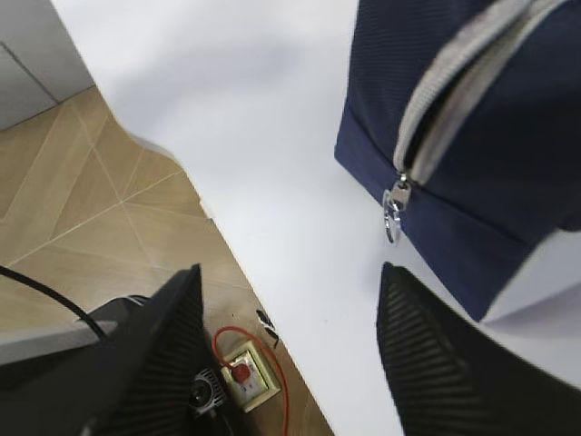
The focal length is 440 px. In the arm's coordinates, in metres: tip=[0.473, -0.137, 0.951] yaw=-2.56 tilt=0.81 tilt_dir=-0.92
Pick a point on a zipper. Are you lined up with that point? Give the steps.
Zipper: at (495, 41)
Where the gripper would land if lowered vertically: (303, 342)
Gap right in the image ≈ 0.061 m
Gap up in the image ≈ 0.068 m
Image right, in the arm's axes = (cos(yaw), sin(yaw)) = (cos(-2.56), sin(-2.56)) = (-0.836, -0.549)
Image up, in the arm's axes = (-sin(yaw), cos(yaw)) = (0.549, -0.836)
Move = gap right * image right + gap up * image up = 0.061 * (-0.836, -0.549) + 0.068 * (0.549, -0.836) = (-0.014, -0.090) m
New position = tip + move = (0.473, -0.137) + (-0.014, -0.090) = (0.459, -0.227) m
Length of the move = sqrt((-0.014)^2 + (-0.090)^2) = 0.091 m
Lined up (within 0.02 m)? 0.091 >= 0.02, so no
